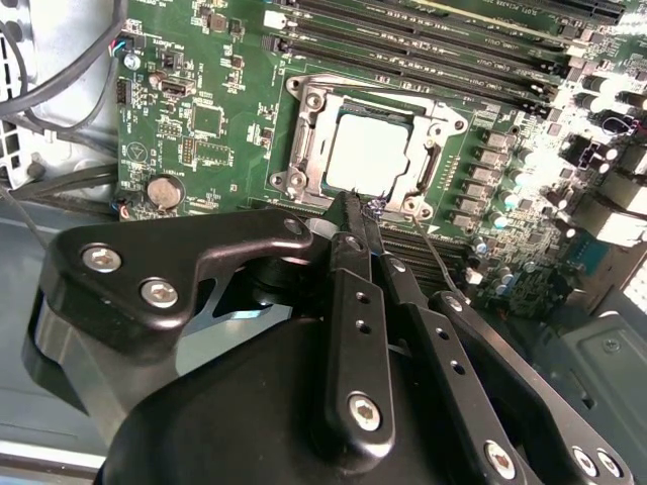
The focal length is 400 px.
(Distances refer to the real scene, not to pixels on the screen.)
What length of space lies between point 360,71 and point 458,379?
0.176m

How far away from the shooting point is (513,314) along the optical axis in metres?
0.288

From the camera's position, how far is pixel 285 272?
0.356 feet

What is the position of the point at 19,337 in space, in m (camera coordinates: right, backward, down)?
(-0.138, -0.181, 0.045)

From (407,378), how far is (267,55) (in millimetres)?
184

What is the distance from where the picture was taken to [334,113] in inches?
8.50

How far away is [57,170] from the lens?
25.8 centimetres

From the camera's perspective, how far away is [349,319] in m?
0.084

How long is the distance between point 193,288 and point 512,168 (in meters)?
0.216

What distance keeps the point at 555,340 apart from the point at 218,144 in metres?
0.232

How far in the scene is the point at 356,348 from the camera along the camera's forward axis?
0.076m

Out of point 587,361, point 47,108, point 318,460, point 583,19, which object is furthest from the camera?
point 47,108

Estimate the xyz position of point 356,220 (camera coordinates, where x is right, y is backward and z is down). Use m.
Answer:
(0.012, -0.146, -0.007)

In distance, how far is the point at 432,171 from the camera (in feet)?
0.757

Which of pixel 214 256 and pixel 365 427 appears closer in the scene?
pixel 365 427

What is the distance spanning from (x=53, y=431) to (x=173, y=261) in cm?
11.0

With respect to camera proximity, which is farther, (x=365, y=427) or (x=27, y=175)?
(x=27, y=175)

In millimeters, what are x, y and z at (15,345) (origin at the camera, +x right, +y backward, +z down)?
(-137, -177, 47)

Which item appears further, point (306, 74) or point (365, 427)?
point (306, 74)

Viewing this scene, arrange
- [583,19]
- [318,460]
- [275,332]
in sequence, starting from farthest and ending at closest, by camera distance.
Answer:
[583,19], [275,332], [318,460]

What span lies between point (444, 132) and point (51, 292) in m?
0.202

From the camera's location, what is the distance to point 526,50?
0.202 meters

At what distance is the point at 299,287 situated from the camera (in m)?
0.111
